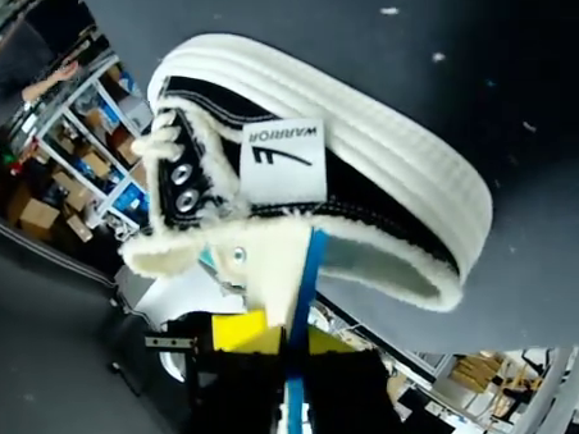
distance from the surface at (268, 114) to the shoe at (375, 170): 5.5 cm.
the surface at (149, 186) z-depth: 12.4 cm.
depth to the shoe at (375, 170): 9.9 cm.
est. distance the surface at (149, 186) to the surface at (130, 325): 466.5 cm.
